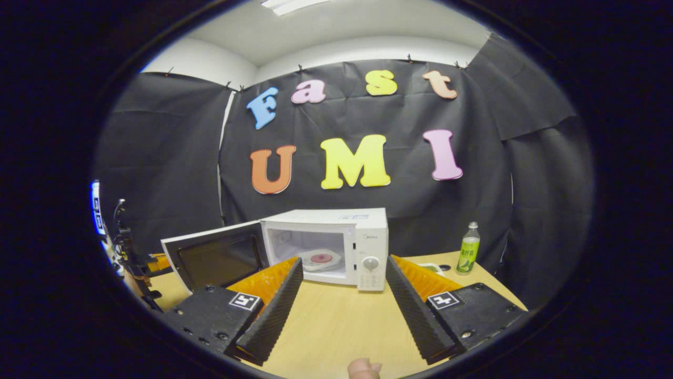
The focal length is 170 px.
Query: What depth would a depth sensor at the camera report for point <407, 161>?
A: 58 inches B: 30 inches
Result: B: 30 inches
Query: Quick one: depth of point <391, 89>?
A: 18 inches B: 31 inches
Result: B: 31 inches
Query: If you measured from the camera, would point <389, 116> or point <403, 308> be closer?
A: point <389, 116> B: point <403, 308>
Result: B: point <403, 308>
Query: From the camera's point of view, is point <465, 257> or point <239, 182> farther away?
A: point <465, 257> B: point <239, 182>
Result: B: point <239, 182>
